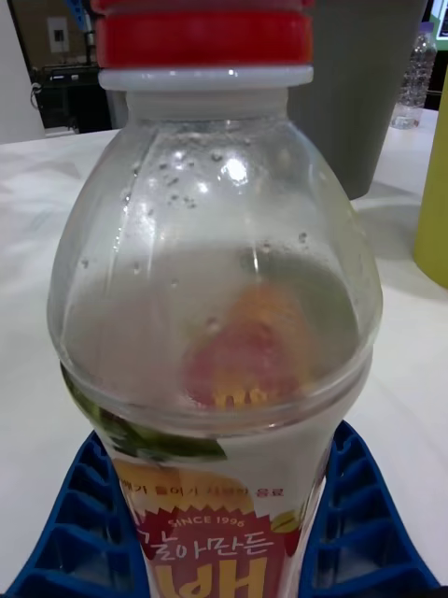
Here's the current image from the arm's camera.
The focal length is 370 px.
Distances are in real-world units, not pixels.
1. Find the distance between the spot at pixel (402, 149) and the spot at pixel (332, 108).
Approx. 373 mm.
2. what is distance of the spot at pixel (431, 396) to the camera
Approx. 235 mm.
3. how much deeper in the frame is the spot at pixel (402, 149) than the spot at pixel (332, 108)
Approx. 287 mm.
4. Which object has the greater depth, the spot at pixel (410, 83) or the spot at pixel (417, 253)?
The spot at pixel (410, 83).
5. Between the spot at pixel (433, 219) and the spot at pixel (410, 83), how far is it?
Approx. 673 mm.
6. Is the spot at pixel (433, 219) nearer to the point the photo was taken from than the spot at pixel (84, 419)?
No.
7. Say how far the spot at pixel (431, 396) is from the spot at pixel (417, 253).
Approx. 173 mm.
